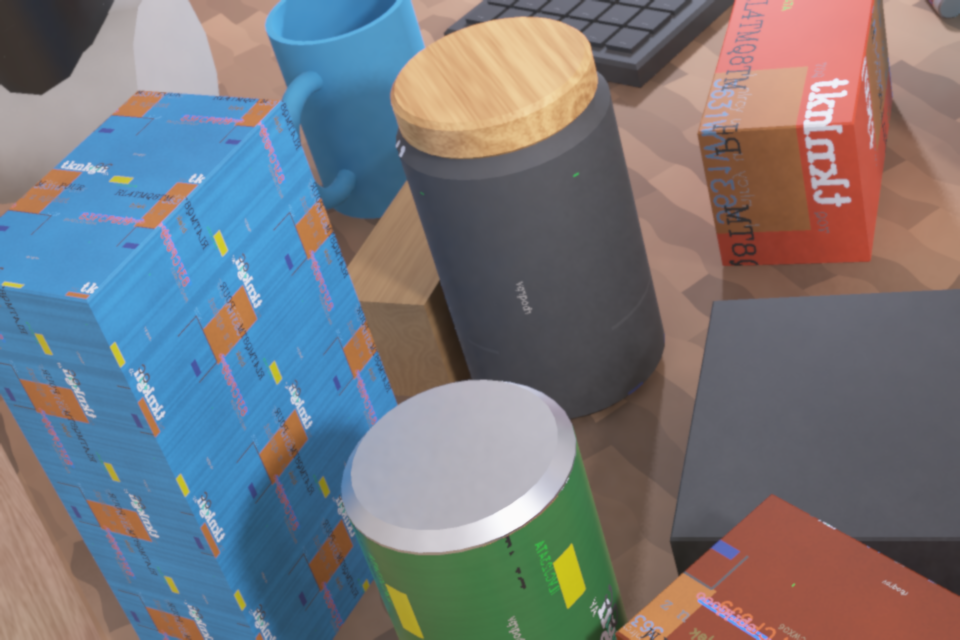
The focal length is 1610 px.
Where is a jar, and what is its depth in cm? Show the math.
Position in the image: (530, 211)
Opposite edges: (479, 24), (577, 417)
Span in pixels = √((577 − 479)² + (417 − 24)²) = 405 px
Real span ≈ 15.2 cm
Distance = focal length × real span / span in pixels = 1610 × 15.2 / 405 = 60.4 cm
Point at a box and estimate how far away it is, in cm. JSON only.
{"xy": [798, 131], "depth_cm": 62.0}
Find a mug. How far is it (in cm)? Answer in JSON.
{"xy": [346, 92], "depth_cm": 72.4}
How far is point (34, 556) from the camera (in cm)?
166.9
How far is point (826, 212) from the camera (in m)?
0.64
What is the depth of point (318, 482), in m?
0.54
